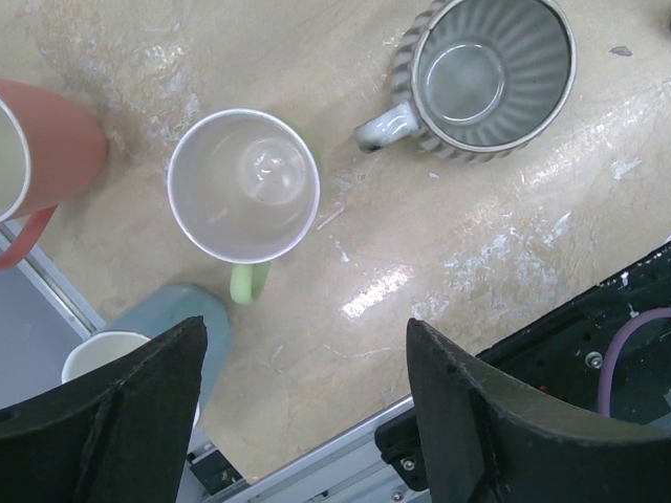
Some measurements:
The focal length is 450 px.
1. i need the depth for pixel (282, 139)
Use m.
I'd estimate 0.321 m.
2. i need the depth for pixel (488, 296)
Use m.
I'd estimate 0.352 m.
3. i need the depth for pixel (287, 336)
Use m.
I'd estimate 0.367 m.
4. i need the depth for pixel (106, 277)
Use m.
I'd estimate 0.359 m.
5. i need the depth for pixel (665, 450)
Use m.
I'd estimate 0.040 m.
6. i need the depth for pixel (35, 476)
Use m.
I'd estimate 0.060 m.
